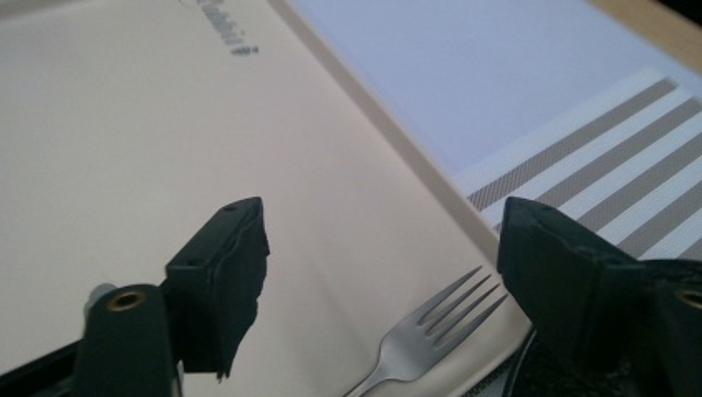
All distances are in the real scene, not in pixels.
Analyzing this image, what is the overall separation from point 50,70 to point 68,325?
185 millimetres

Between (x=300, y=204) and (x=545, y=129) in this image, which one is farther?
(x=545, y=129)

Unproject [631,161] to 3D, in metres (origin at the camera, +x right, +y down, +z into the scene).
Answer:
(0.179, -0.024, 0.227)

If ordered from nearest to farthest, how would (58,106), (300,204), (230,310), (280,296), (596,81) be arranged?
(230,310) → (280,296) → (300,204) → (58,106) → (596,81)

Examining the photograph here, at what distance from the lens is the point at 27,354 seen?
16.0 centimetres

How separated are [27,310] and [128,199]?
67 mm

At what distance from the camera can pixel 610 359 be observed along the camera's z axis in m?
0.066

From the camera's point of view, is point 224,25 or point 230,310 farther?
point 224,25

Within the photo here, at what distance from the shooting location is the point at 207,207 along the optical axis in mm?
199

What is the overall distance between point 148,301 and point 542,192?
0.213m

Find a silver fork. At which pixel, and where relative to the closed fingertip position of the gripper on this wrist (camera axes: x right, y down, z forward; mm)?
(423, 336), offset (25, 58, 56)

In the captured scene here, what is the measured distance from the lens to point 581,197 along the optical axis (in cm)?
21.3

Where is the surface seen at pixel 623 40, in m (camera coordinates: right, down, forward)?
(0.222, -0.129, 0.291)

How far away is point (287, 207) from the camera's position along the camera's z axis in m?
0.200

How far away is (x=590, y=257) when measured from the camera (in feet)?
0.221

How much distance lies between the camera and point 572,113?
0.810 ft

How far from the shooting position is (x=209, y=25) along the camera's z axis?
27.7cm

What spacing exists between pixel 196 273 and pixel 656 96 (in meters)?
0.327
